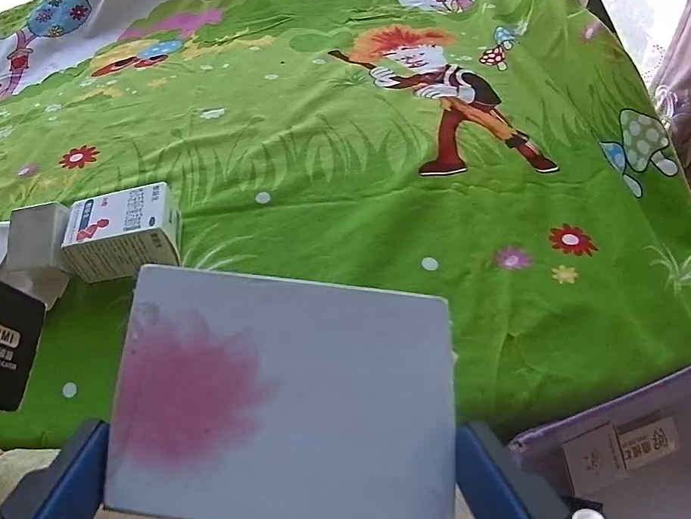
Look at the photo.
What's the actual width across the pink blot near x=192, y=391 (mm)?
about 36 millimeters
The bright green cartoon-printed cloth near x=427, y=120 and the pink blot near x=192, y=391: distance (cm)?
about 32.1 centimeters
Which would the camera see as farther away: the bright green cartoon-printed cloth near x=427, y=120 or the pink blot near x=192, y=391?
the bright green cartoon-printed cloth
